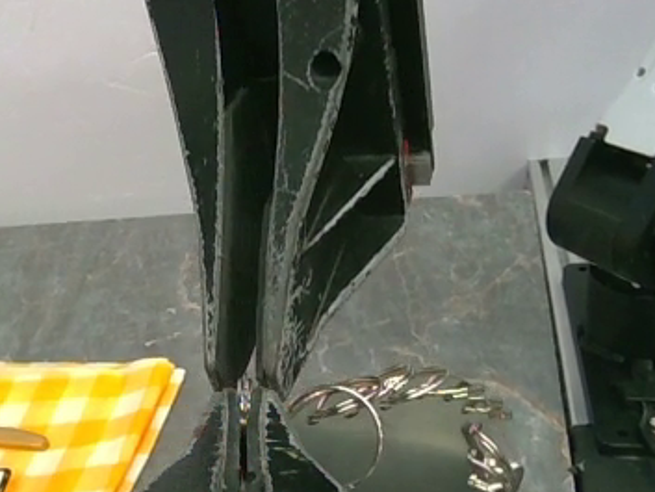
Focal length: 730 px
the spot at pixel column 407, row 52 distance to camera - 21 centimetres
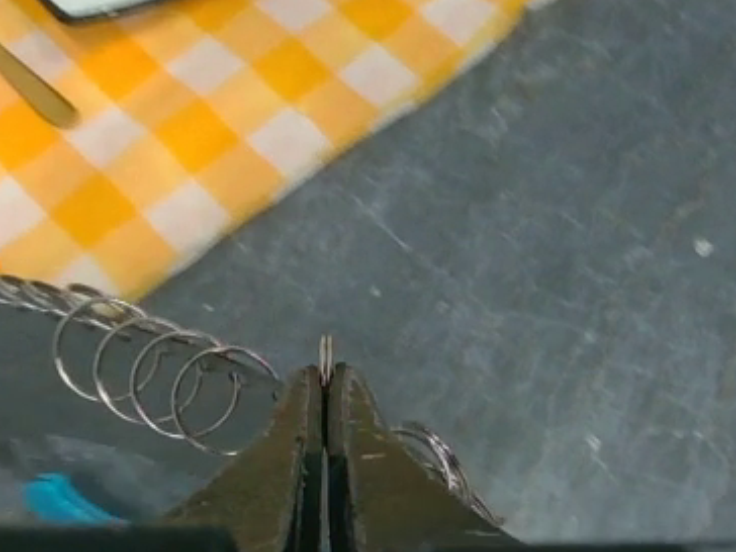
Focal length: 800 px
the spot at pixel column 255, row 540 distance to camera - 7 centimetres
